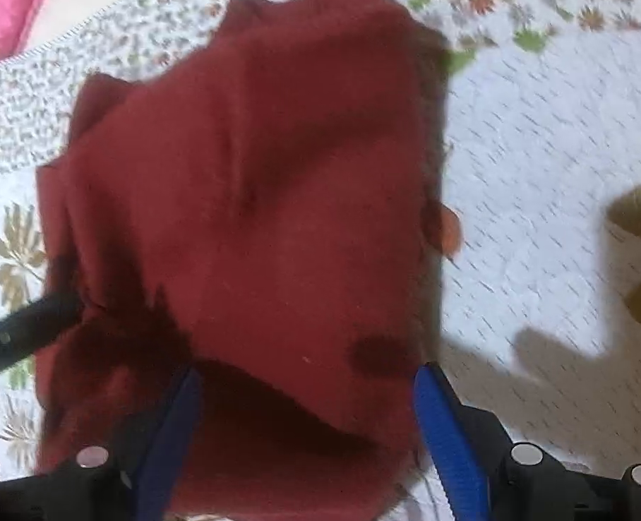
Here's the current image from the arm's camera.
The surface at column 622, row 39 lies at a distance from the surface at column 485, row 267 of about 120 millimeters.
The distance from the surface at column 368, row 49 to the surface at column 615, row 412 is 194 millimeters.
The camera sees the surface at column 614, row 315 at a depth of 148 millimeters.
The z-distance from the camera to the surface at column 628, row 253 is 142 millimeters.
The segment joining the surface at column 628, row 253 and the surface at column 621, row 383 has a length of 55 millimeters.
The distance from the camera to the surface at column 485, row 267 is 180 millimeters.
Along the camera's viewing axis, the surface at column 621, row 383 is 146 millimeters out.
